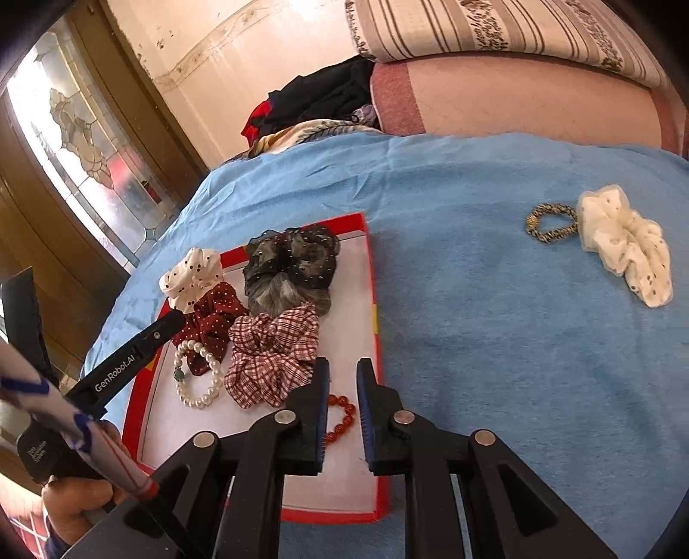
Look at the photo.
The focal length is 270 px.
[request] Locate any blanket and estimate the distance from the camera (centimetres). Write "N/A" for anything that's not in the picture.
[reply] (495, 323), 17.3cm
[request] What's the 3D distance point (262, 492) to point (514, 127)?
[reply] 60.6cm
